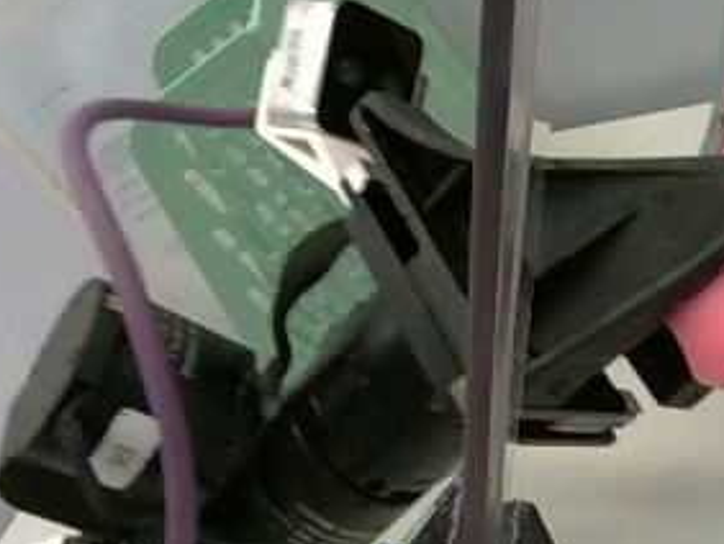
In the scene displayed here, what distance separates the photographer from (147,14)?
599mm

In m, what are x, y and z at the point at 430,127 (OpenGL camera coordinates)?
(0.019, 0.039, -0.279)

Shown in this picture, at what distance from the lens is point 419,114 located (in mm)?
286

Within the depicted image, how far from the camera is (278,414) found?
1.027 ft

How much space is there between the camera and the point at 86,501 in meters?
0.308

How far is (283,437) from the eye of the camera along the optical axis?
30.9 centimetres

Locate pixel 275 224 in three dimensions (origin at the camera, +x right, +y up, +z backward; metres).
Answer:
(-0.039, 0.021, -0.495)

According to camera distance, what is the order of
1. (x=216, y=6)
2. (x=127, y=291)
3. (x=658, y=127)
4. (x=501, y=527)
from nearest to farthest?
(x=501, y=527) < (x=127, y=291) < (x=216, y=6) < (x=658, y=127)

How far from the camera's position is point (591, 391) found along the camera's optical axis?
0.887 feet

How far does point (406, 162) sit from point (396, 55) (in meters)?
0.075

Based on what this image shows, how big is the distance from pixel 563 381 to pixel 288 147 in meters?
0.124

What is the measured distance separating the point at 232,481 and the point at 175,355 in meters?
0.046

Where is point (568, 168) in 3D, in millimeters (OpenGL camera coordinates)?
(51, 26, -248)

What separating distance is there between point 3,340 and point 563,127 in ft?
1.845

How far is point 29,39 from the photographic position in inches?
24.71

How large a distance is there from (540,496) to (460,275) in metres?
0.317

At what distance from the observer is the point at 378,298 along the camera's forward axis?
11.64 inches

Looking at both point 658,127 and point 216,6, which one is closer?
point 216,6

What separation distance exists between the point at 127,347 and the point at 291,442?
0.054 m

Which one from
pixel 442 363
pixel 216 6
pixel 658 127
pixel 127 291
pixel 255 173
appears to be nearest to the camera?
pixel 442 363

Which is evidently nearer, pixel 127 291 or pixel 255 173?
pixel 127 291

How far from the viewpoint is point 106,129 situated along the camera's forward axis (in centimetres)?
64.8
